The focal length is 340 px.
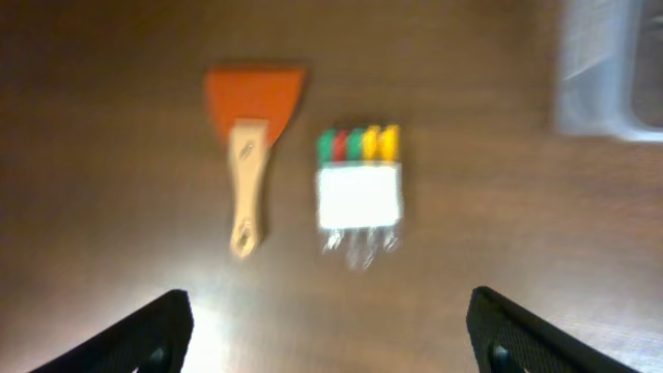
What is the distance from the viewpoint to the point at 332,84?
32.2cm

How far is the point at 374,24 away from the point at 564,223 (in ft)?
0.804

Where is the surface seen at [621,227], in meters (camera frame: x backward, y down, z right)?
(-0.282, 0.034, 0.245)

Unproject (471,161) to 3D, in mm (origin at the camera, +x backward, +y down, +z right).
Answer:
(-302, -24, 126)

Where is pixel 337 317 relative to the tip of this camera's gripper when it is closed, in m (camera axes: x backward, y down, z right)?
(-0.241, 0.096, 0.006)

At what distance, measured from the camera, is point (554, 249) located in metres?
0.294

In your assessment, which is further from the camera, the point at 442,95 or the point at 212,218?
the point at 212,218

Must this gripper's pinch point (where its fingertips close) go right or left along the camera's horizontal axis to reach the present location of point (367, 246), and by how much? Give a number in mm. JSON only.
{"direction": "right", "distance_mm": 34}

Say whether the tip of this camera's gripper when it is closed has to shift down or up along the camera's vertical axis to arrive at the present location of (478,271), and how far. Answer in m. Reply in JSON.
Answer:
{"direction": "down", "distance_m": 0.044}

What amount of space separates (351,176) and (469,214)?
114 mm

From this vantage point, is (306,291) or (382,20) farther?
(306,291)

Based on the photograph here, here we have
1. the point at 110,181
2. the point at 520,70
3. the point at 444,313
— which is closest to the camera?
the point at 520,70

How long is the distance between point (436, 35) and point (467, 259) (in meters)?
0.205

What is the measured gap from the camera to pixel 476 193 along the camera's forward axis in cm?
30.3

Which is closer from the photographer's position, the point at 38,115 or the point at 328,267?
the point at 328,267

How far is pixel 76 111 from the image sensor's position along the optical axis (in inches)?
14.97

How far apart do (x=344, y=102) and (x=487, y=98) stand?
0.128 m

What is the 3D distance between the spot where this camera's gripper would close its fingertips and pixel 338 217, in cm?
20.5

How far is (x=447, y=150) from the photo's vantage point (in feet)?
1.002

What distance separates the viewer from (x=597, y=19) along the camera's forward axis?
27.4 cm

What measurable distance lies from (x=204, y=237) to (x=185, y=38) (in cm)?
20.9

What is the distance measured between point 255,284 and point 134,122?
0.220 m

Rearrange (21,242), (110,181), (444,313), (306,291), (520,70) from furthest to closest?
(21,242) → (110,181) → (306,291) → (444,313) → (520,70)

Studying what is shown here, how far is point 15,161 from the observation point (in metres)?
0.401

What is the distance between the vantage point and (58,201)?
0.393 meters

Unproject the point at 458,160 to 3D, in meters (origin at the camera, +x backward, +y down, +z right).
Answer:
(-0.304, -0.025, 0.114)

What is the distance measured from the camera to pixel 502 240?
301 millimetres
